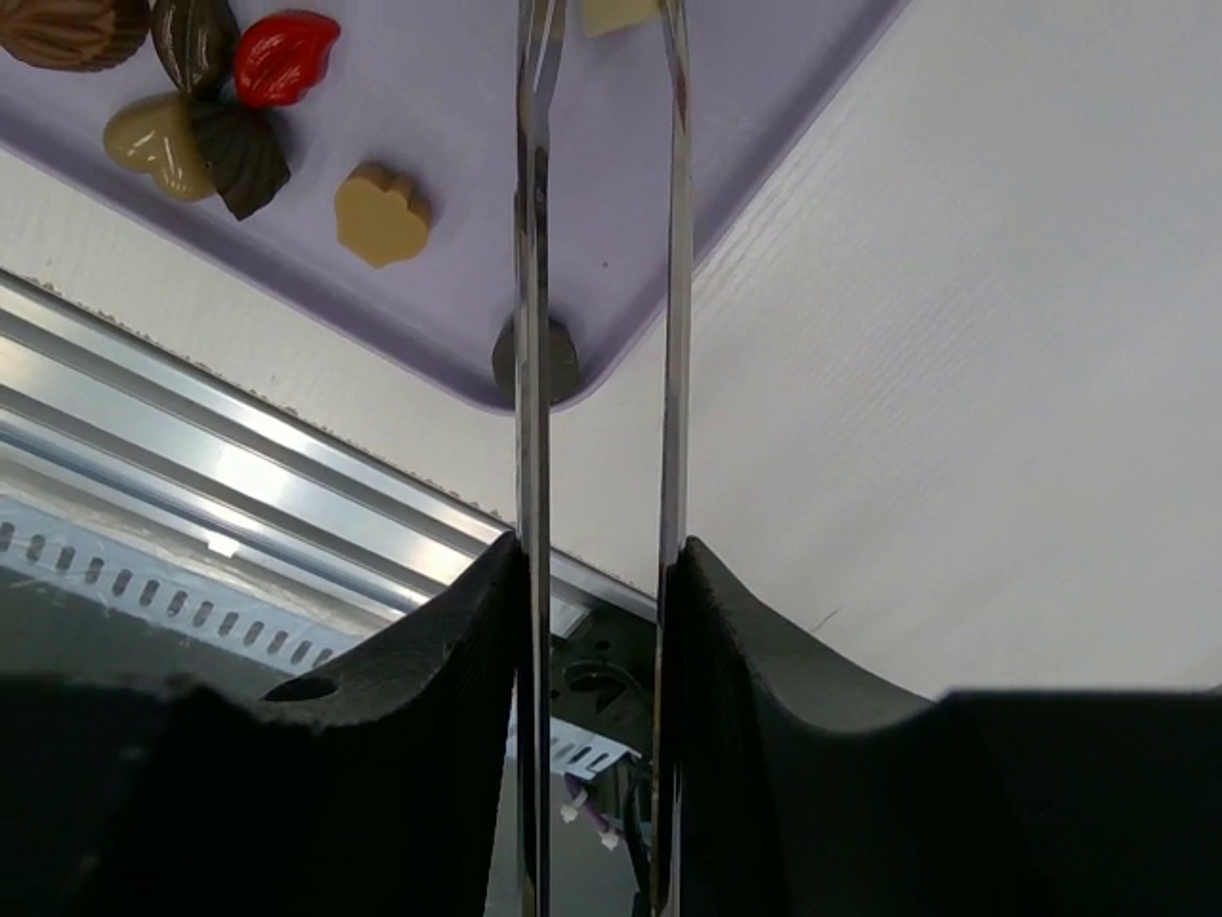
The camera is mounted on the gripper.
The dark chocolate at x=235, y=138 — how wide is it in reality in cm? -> about 1.9 cm
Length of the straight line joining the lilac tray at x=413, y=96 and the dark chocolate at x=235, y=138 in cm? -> about 4.8 cm
